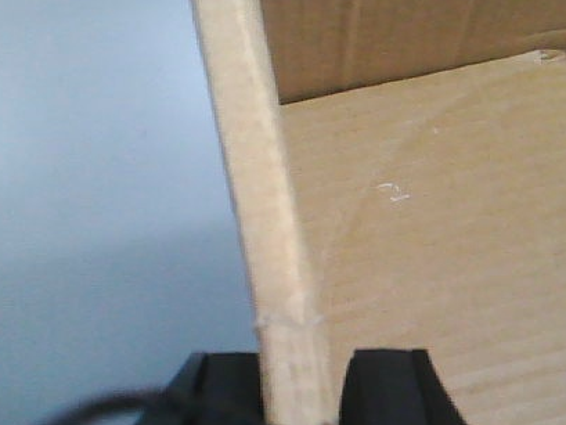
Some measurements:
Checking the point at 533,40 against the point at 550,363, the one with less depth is the point at 550,363.
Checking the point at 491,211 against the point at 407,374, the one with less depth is the point at 407,374.
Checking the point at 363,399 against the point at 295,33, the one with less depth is the point at 363,399.
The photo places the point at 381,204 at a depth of 0.309m.
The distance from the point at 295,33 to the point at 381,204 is 0.085m.
